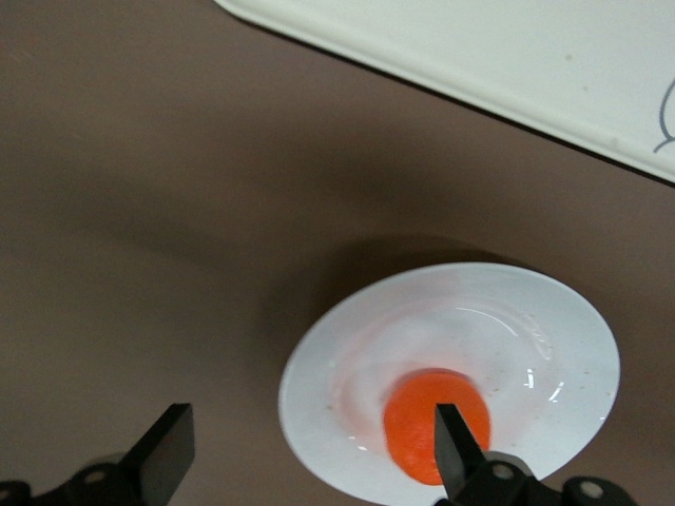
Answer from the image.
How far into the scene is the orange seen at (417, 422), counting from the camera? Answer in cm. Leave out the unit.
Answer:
27.1
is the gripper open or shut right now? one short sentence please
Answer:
the gripper is open, with a wide gap between its two fingers.
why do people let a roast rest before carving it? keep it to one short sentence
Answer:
resting helps the meat hold on to its juices when it's cut.
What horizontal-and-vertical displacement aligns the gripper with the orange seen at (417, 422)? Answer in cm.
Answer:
6.1 to the right / 5.6 down
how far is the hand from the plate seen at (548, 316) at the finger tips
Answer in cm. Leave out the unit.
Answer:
17.2
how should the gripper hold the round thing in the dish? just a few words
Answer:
gently, around its sides
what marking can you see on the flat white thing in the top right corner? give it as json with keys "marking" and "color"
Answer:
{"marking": "thin curved line", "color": "grey"}
